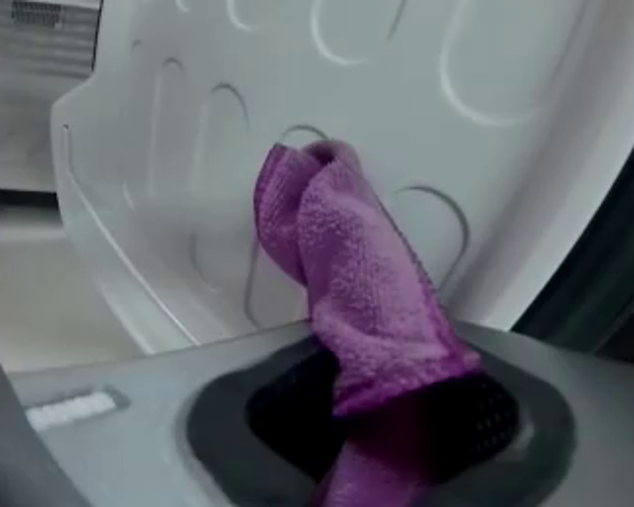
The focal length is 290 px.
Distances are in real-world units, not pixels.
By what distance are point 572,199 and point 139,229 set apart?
27.8 centimetres

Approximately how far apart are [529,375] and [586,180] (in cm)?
5.6

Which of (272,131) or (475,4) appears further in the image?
(272,131)

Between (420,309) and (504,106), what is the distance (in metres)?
0.07

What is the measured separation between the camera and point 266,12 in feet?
0.34

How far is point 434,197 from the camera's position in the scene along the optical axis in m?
0.10

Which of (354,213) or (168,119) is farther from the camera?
(168,119)

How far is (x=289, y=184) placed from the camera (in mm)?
110

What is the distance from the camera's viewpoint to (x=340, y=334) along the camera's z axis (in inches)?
3.58

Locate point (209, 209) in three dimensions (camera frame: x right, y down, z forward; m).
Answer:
(-0.064, -0.024, 0.177)

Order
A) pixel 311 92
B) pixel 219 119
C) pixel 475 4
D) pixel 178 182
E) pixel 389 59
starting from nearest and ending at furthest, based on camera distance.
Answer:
pixel 475 4 → pixel 389 59 → pixel 311 92 → pixel 219 119 → pixel 178 182

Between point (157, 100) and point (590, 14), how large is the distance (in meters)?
0.23

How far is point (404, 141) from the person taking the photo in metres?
0.09

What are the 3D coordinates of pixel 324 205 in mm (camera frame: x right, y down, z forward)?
(2, -16, 101)

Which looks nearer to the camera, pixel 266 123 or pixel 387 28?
pixel 387 28

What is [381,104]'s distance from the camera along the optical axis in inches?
3.67

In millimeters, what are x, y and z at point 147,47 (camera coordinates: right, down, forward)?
(-127, -133, 168)

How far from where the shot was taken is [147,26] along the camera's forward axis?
16.1cm

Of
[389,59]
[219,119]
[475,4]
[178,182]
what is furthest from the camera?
[178,182]

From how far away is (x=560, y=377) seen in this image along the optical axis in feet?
0.21

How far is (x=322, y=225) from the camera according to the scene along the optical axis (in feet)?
0.33

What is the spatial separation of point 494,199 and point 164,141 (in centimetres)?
19.6
